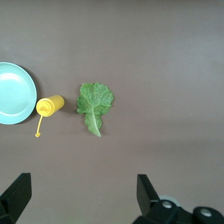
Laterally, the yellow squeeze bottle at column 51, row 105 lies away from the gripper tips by 0.103 metres left.
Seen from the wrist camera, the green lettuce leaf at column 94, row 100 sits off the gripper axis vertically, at 0.050 metres up.
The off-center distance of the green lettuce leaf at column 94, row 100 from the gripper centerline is 0.003 metres right.
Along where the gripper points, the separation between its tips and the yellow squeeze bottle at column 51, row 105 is 0.298 metres.
